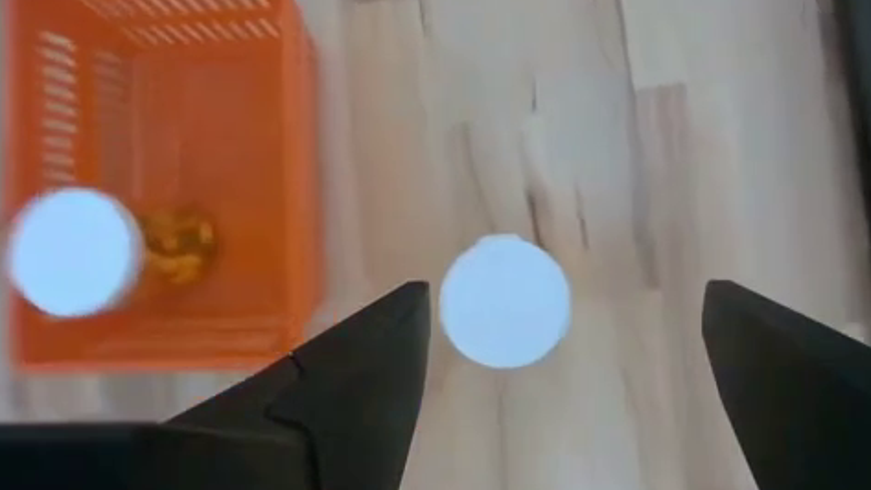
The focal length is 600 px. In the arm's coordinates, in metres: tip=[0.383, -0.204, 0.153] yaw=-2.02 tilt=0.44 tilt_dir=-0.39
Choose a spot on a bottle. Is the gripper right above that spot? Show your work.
Bottle: at (505, 303)
Going straight down, the gripper lands at: (547, 276)
Gap right in the picture ≈ -0.014 m
Gap up in the picture ≈ -0.009 m
Picture right, in the arm's axes = (cos(yaw), sin(yaw)) = (cos(-2.02), sin(-2.02)) = (-0.434, -0.901)
Picture up, in the arm's axes = (-sin(yaw), cos(yaw)) = (0.901, -0.434)
Move = gap right * picture right + gap up * picture up = -0.014 * (-0.434, -0.901) + (-0.009) * (0.901, -0.434) = (-0.002, 0.017) m
Target = tip + move = (0.383, -0.204) + (-0.002, 0.017) = (0.381, -0.187) m
Distance to move = sqrt((-0.002)^2 + 0.017^2) = 0.017 m
Lined up (within 0.02 m)? 0.017 < 0.02, so yes
